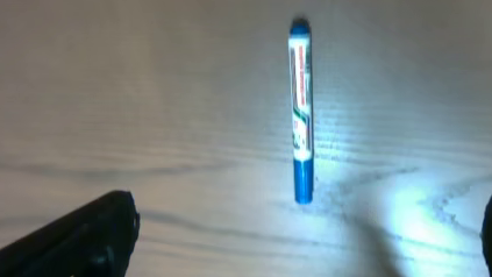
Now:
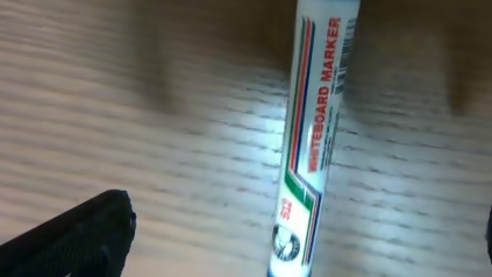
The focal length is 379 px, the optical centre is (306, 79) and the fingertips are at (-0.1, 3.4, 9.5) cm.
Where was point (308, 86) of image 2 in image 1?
[296, 72]
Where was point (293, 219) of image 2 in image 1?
[299, 128]
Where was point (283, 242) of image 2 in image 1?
[297, 140]
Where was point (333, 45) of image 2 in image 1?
[302, 55]
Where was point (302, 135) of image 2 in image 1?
[297, 91]
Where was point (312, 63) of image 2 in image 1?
[295, 63]
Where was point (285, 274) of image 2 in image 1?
[300, 155]
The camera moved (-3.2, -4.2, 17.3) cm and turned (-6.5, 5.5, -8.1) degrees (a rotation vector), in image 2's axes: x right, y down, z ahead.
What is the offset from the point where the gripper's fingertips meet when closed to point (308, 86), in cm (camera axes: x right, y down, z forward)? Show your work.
Match in image 1: (296, 72)
Lens distortion: small
With the camera's turn undone = (296, 72) rotated by (6.5, -5.5, 8.1) degrees = (263, 25)
Parallax in y = 25 - 86 = -61 px
Pixels from centre = 25 - 79 = -54 px
Depth = (focal length * move down - pixels from centre * move ahead) / parallax = (379 * (-4.2) - (-54) * 17.3) / (-61) = (-1591.8 - (-934.2)) / (-61) = -657.6 / (-61) = 10.8 cm
Right of the camera = (x - centre x) * depth / focal length = (308 - 306) * 10.8 / 379 = 0.1 cm
Down from the camera = (y - centre y) * depth / focal length = (86 - 79) * 10.8 / 379 = 0.2 cm
Offset = (right, down, depth) - fingertips = (0.1, 0.2, 10.8) - (-0.1, 3.4, 9.5) = (0.2, -3.2, 1.3) cm
Would closing now pinch that exact spot? no
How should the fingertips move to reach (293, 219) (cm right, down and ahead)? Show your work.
Match in image 1: (299, 128)
Lens distortion: small
With the camera's turn undone = (299, 128) rotated by (6.5, -5.5, 8.1) degrees = (259, 81)
Parallax in y = 81 - 219 = -138 px
Pixels from centre = 81 - 79 = 2 px
Depth = (focal length * move down - pixels from centre * move ahead) / parallax = (379 * (-4.2) - 2 * 17.3) / (-138) = (-1591.8 - 34.6) / (-138) = -1626.4 / (-138) = 11.8 cm
Right of the camera = (x - centre x) * depth / focal length = (293 - 306) * 11.8 / 379 = -0.4 cm
Down from the camera = (y - centre y) * depth / focal length = (219 - 79) * 11.8 / 379 = 4.4 cm
Offset = (right, down, depth) - fingertips = (-0.4, 4.4, 11.8) - (-0.1, 3.4, 9.5) = (-0.3, 1.0, 2.3) cm
Would closing now pinch that exact spot? no
